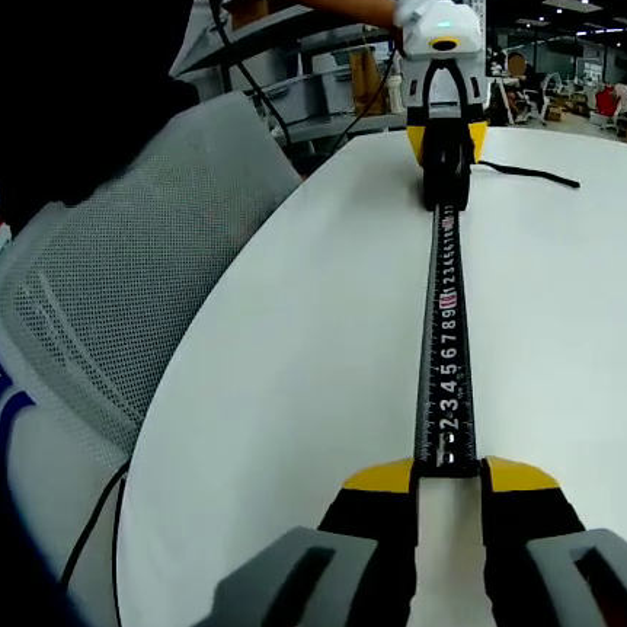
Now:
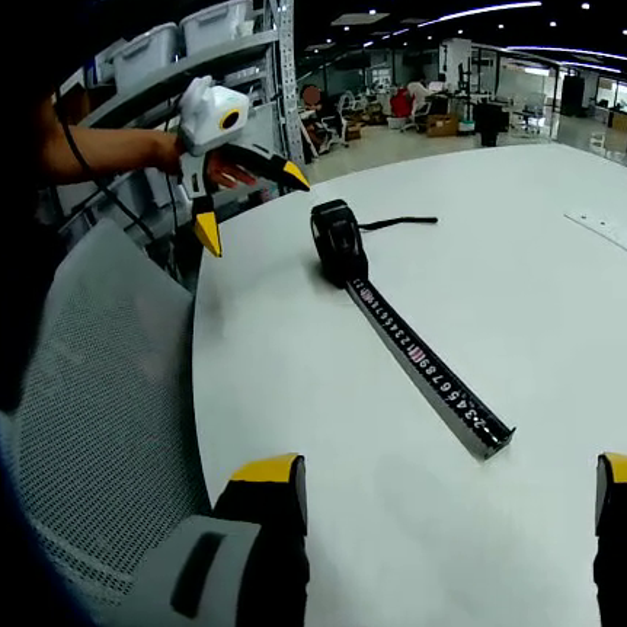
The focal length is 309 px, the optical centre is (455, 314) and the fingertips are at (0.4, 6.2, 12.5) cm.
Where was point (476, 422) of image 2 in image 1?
[446, 420]
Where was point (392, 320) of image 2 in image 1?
[452, 254]
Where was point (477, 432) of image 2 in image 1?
[433, 434]
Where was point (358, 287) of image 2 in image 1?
[446, 213]
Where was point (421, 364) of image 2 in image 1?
[444, 312]
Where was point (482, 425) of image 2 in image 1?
[450, 429]
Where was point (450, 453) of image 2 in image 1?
[399, 437]
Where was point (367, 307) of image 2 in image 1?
[439, 234]
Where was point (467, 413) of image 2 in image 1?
[445, 401]
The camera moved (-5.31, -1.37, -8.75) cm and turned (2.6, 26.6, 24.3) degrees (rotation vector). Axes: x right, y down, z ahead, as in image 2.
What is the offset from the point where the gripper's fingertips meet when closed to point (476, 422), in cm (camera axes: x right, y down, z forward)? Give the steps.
Same point in image 1: (446, 420)
Lens distortion: small
With the camera's turn undone = (446, 420) rotated by (-2.6, -26.6, -24.3) degrees = (349, 473)
Parallax in x = 349 − 476 = -127 px
Pixels from centre = 349 − 455 = -106 px
Depth = (focal length × move right − pixels from centre × move ahead) / parallax = (309 × (-5.31) − (-106) × (-8.75)) / (-127) = (-1640.79 − 927.5) / (-127) = -2568.29 / (-127) = 20.2 cm
Right of the camera ≈ 1.4 cm
Down from the camera ≈ 7.4 cm
Offset = (right, down, depth) − fingertips = (1.4, 7.4, 20.2) − (0.4, 6.2, 12.5) = (1.0, 1.2, 7.7) cm
Between the fingers? no
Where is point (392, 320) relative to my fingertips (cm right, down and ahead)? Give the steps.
Same point in image 1: (452, 254)
Lens distortion: small
With the camera's turn undone = (452, 254) rotated by (-2.6, -26.6, -24.3) degrees = (275, 301)
Parallax in x = 275 − 392 = -117 px
Pixels from centre = 275 − 455 = -180 px
Depth = (focal length × move right − pixels from centre × move ahead) / parallax = (309 × (-5.31) − (-180) × (-8.75)) / (-117) = (-1640.79 − 1575) / (-117) = -3215.79 / (-117) = 27.5 cm
Right of the camera = (x − centre x) × depth / focal length = (392 − 455) × 27.5 / 309 = -5.6 cm
Down from the camera = (y − centre y) × depth / focal length = (320 − 314) × 27.5 / 309 = 0.5 cm
Offset = (right, down, depth) − fingertips = (-5.6, 0.5, 27.5) − (0.4, 6.2, 12.5) = (-6.0, -5.7, 15.0) cm
Between the fingers? no
